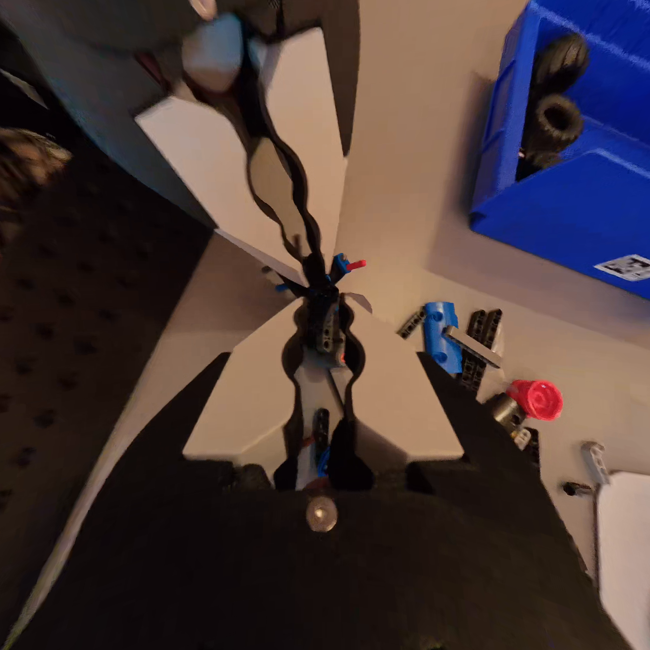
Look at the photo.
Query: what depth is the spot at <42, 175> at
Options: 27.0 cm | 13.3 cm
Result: 27.0 cm
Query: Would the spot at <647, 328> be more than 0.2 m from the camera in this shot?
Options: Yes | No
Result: Yes
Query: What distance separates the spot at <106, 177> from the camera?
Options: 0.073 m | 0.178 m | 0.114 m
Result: 0.178 m
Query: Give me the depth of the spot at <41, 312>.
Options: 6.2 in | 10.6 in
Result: 6.2 in
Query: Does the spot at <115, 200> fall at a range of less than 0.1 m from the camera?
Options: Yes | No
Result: No
